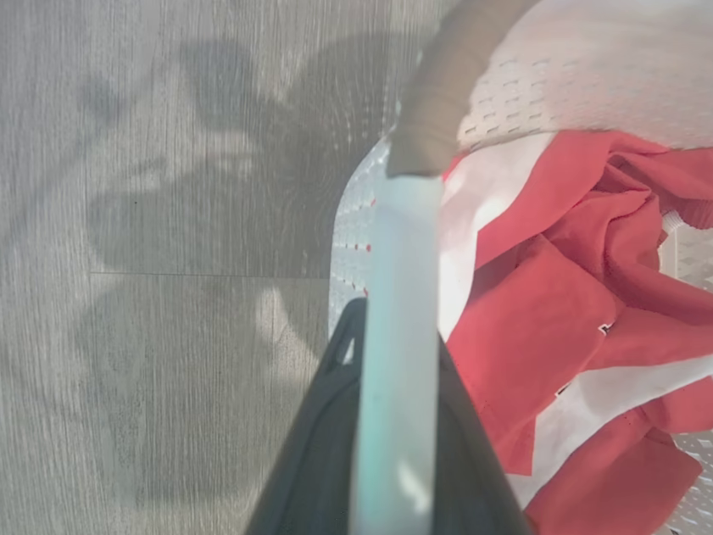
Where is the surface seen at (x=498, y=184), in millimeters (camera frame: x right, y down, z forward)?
(62, -36, 175)

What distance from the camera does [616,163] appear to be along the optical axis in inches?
7.85

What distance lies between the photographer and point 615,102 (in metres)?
0.164

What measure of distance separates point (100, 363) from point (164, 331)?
4.3cm

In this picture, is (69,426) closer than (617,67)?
No

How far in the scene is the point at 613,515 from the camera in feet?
0.623

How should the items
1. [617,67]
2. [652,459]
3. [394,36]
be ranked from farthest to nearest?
1. [394,36]
2. [652,459]
3. [617,67]

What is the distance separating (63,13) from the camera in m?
0.244

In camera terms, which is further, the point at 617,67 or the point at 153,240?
the point at 153,240

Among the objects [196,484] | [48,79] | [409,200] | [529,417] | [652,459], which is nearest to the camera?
[409,200]

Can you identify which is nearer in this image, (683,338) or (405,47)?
(683,338)

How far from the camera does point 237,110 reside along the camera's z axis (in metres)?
0.272

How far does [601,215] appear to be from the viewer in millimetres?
178

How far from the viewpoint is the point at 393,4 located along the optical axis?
27.8cm

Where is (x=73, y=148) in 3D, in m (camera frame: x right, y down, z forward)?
(-0.167, -0.071, 0.259)

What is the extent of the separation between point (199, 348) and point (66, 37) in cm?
20.3

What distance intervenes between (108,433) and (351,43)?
1.011ft

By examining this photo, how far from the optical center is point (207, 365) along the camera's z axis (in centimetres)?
30.1

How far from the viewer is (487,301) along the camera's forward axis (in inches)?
6.97

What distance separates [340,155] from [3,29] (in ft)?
0.662

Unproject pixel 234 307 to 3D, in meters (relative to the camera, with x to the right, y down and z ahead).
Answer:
(-0.083, 0.027, 0.297)

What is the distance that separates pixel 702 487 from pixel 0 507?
0.435 metres

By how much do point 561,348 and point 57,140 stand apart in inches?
11.64
